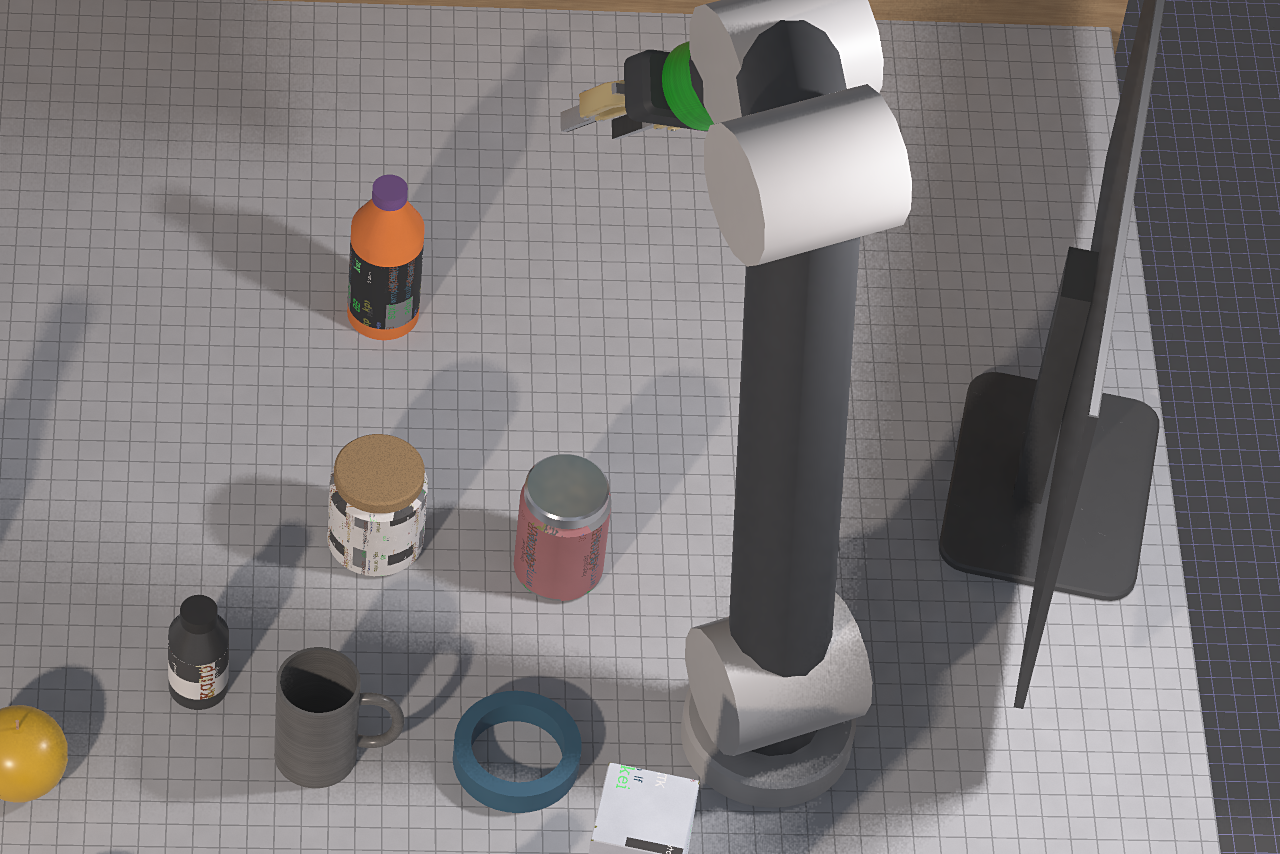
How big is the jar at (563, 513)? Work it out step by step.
Real span ≈ 12.8 cm
Endpoints: (555, 600), (570, 454)
Span in the image = √((570 - 555)² + (600 - 454)²) = 147 px
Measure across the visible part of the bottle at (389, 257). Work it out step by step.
Real span ≈ 6.2 cm
Endpoints: (350, 255), (422, 259)
Span in the image = √((422 - 350)² + (259 - 255)²) = 72 px
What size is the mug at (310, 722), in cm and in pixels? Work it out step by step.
Real span ≈ 9.1 cm
Endpoints: (274, 750), (360, 684)
Span in the image = √((360 - 274)² + (750 - 684)²) = 108 px
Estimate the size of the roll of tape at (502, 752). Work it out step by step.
Real span ≈ 10.3 cm
Endpoints: (453, 752), (580, 752)
Span in the image = 580 - 453 = 127 px
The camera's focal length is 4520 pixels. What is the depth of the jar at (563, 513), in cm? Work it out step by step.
Distance = focal length × real span / span in the image = 4520 × 12.8 / 147 = 393.6 cm
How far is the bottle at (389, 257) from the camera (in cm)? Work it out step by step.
Distance = focal length × real span / span in the image = 4520 × 6.2 / 72 = 389.2 cm
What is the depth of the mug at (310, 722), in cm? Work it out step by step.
Distance = focal length × real span / span in the image = 4520 × 9.1 / 108 = 380.9 cm
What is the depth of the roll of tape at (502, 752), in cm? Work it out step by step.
Distance = focal length × real span / span in the image = 4520 × 10.3 / 127 = 366.6 cm
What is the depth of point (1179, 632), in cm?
380.8
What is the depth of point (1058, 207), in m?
4.095
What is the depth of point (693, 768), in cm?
367.7
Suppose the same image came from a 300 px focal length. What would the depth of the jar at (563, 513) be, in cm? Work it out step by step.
Distance = focal length × real span / span in the image = 300 × 12.8 / 147 = 26.1 cm
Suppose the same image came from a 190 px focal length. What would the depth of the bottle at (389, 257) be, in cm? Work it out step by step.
Distance = focal length × real span / span in the image = 190 × 6.2 / 72 = 16.4 cm
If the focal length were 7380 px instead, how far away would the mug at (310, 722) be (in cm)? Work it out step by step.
Distance = focal length × real span / span in the image = 7380 × 9.1 / 108 = 621.8 cm
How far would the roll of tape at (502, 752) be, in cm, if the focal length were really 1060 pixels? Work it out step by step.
Distance = focal length × real span / span in the image = 1060 × 10.3 / 127 = 86.0 cm
